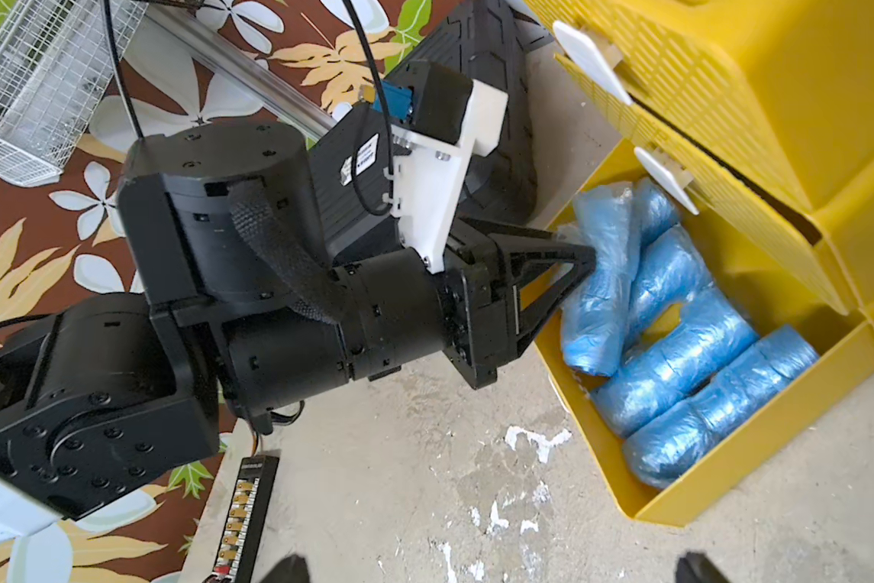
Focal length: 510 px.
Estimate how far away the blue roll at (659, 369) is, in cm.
28.4
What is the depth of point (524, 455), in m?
0.385
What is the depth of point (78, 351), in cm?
21.7
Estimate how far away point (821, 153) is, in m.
0.134
